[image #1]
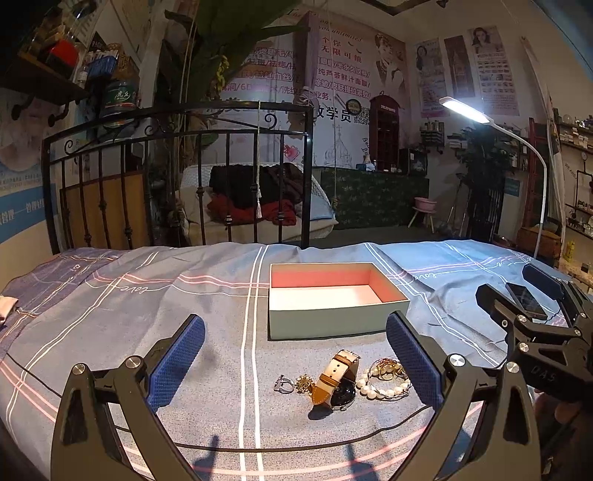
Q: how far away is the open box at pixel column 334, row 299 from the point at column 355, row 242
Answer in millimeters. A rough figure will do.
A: 1962 mm
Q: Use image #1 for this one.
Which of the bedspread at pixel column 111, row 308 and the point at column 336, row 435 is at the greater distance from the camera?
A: the bedspread at pixel column 111, row 308
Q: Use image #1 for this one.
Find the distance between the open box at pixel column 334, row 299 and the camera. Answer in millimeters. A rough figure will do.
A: 389 mm
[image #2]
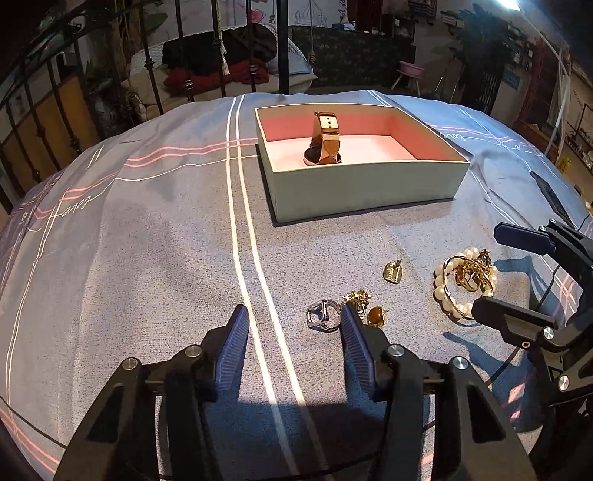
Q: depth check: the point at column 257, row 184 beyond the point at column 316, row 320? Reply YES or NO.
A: YES
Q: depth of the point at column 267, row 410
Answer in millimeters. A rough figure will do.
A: 91 mm
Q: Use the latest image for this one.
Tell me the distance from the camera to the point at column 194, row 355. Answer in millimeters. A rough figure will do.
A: 70 mm
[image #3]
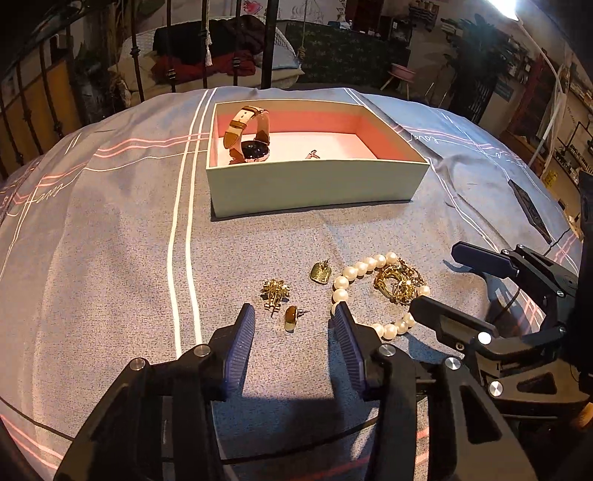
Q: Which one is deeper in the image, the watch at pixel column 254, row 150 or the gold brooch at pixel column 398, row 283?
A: the watch
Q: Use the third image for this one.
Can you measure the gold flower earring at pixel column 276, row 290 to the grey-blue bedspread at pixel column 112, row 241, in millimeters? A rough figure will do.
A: 142 mm
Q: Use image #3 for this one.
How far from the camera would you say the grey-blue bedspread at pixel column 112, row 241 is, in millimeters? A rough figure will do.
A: 141 mm
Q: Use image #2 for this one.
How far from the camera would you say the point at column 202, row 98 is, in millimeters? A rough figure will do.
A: 935 mm
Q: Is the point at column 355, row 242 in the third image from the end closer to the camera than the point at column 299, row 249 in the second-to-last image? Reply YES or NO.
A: NO
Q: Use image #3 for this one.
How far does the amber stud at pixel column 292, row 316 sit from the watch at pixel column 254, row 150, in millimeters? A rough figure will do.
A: 180 mm
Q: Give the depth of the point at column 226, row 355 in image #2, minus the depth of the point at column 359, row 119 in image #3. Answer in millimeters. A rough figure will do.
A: -197 mm
